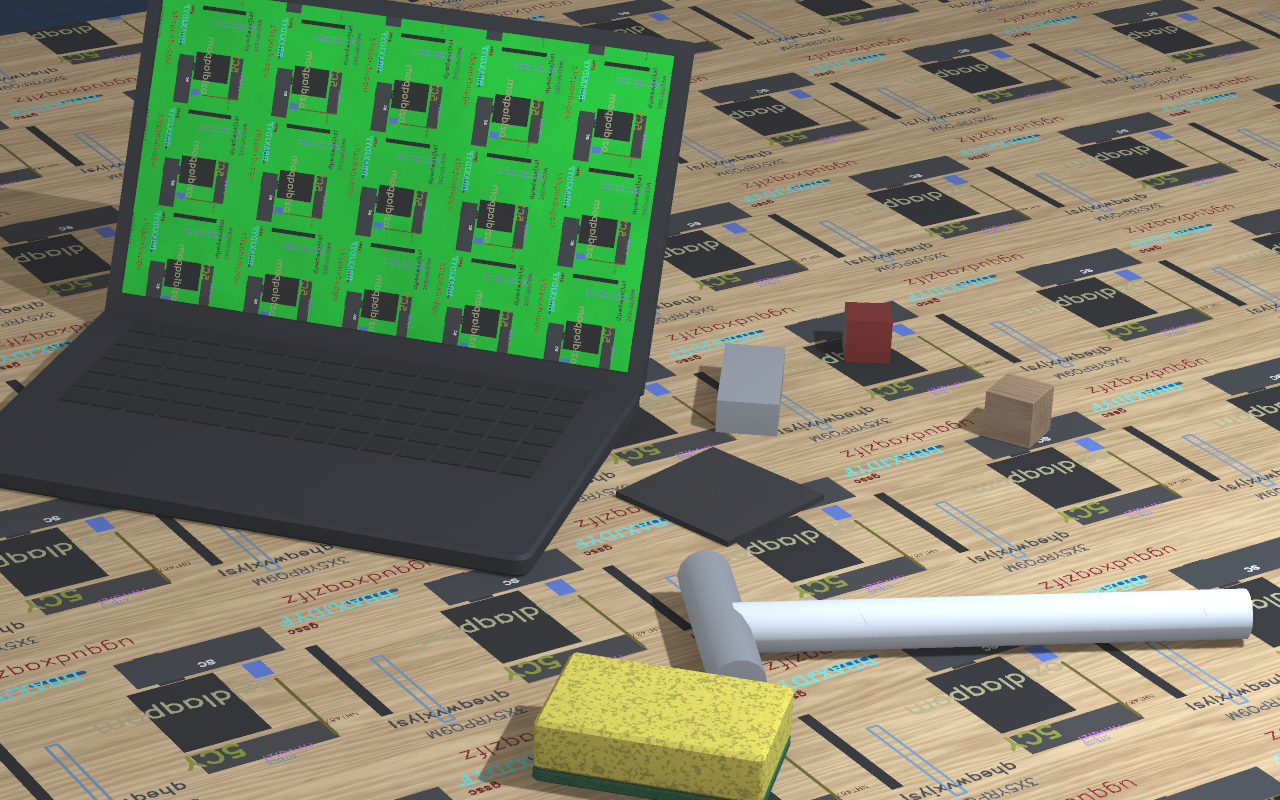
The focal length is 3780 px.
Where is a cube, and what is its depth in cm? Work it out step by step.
Pixel: (867, 332)
Edges: (866, 362), (868, 303)
Apparent span = sqrt((868 - 866)^2 + (362 - 303)^2) = 59 px
True span: about 3.3 cm
Distance = focal length * true span / apparent span = 3780 * 3.3 / 59 = 211.4 cm
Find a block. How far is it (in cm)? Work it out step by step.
Pixel: (750, 390)
Edges: (719, 387), (781, 392)
Apparent span = sqrt((781 - 719)^2 + (392 - 387)^2) = 62 px
True span: about 3.4 cm
Distance = focal length * true span / apparent span = 3780 * 3.4 / 62 = 207.3 cm
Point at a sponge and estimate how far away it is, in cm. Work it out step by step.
Pixel: (661, 731)
Edges: (538, 714), (786, 753)
Apparent span = sqrt((786 - 538)^2 + (753 - 714)^2) = 251 px
True span: about 11.4 cm
Distance = focal length * true span / apparent span = 3780 * 11.4 / 251 = 171.7 cm
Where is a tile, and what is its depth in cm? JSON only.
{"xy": [720, 496], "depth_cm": 196.6}
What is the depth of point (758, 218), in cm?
231.7
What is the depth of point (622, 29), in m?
2.613
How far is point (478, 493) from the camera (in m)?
1.938
